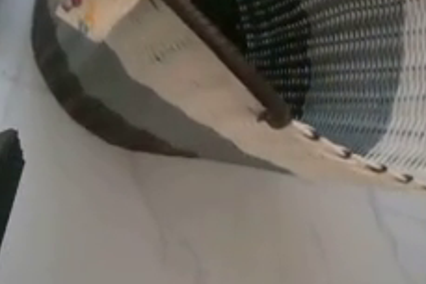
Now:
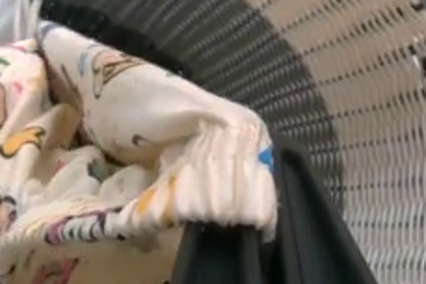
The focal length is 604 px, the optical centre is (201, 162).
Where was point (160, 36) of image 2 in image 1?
out of view
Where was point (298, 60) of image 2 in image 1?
out of view
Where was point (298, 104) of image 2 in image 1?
out of view
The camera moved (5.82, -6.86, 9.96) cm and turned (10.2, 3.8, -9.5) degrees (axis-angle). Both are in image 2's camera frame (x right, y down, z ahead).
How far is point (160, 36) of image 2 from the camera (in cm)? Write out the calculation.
Match in image 1: out of view, so can't triangulate
Depth by eye ≈ 69.7 cm
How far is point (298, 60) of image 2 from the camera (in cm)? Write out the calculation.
Match in image 1: out of view, so can't triangulate
Depth by eye ≈ 68.3 cm
